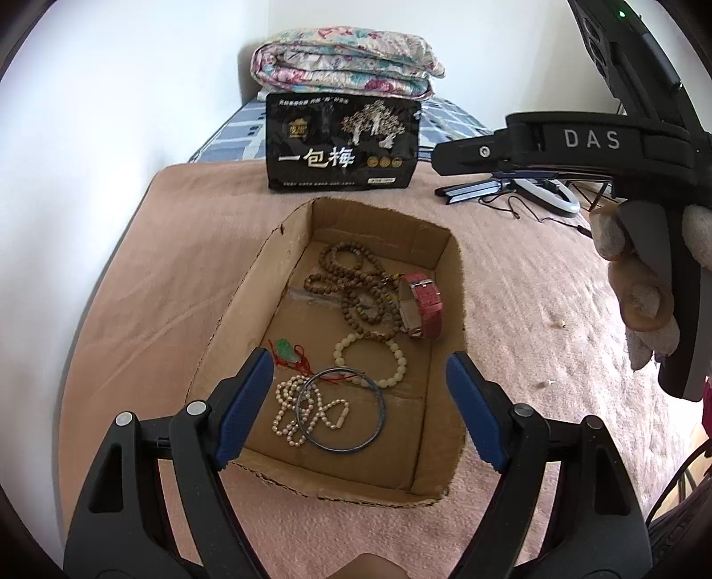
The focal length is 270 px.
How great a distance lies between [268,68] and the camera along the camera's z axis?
0.726 meters

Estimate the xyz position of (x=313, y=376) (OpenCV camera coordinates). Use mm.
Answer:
(-35, 77, 211)

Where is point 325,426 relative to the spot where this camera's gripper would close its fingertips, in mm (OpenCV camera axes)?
(-24, 77, 60)

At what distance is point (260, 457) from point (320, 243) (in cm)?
23.7

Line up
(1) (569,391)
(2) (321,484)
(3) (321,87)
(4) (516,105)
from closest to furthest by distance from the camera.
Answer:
1. (2) (321,484)
2. (1) (569,391)
3. (3) (321,87)
4. (4) (516,105)

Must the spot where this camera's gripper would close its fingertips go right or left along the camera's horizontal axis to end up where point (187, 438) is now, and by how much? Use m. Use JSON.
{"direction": "left", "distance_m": 0.046}

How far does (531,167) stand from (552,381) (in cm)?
26.8

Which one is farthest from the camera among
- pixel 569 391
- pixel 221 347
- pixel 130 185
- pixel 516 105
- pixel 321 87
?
pixel 516 105

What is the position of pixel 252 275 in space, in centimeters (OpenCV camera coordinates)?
(-8.5, -0.5, 21.4)

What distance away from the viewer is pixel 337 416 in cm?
19.6

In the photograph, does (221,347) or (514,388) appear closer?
(221,347)

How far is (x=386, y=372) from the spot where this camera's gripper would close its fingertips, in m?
0.109

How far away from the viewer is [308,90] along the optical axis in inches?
32.77

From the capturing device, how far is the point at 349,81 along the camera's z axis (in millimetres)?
832

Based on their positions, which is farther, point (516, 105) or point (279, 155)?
point (516, 105)

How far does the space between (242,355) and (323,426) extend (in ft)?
0.281

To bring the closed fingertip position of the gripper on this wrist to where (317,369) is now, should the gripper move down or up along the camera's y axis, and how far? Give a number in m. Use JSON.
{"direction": "down", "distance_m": 0.040}

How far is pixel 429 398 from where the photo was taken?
0.689ft

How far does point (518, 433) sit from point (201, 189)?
48.8cm

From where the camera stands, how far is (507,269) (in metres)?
0.341

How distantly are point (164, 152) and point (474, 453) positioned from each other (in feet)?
2.190

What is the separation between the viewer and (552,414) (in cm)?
20.7

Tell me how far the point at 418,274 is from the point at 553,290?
9.80 inches

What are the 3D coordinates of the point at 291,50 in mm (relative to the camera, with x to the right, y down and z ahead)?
(-232, -810, 693)

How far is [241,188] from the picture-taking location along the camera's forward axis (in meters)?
0.392

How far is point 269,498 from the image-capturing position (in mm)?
151

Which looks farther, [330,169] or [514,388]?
[330,169]
